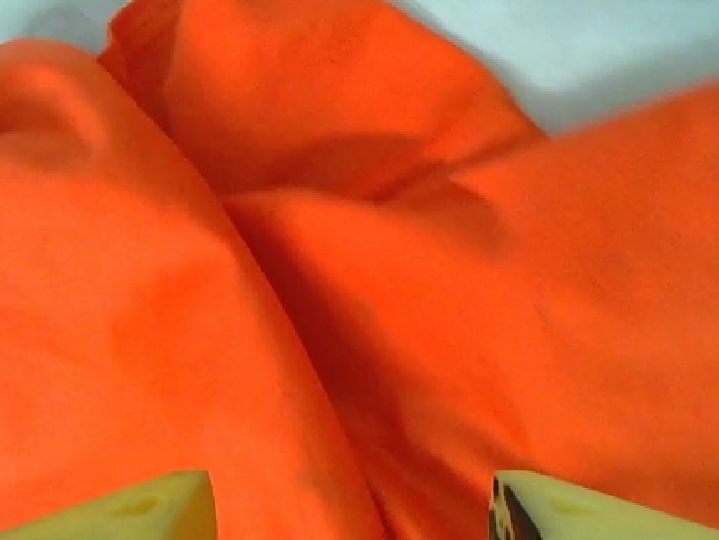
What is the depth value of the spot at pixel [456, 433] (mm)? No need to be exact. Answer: 199
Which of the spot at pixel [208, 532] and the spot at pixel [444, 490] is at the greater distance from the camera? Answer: spot at pixel [444, 490]
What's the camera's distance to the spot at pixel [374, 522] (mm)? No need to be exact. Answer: 191
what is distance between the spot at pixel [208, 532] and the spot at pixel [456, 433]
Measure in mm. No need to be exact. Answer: 121
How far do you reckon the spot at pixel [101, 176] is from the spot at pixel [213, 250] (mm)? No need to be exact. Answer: 35
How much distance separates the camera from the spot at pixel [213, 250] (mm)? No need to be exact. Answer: 177
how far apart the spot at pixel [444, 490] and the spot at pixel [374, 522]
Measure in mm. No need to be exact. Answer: 23
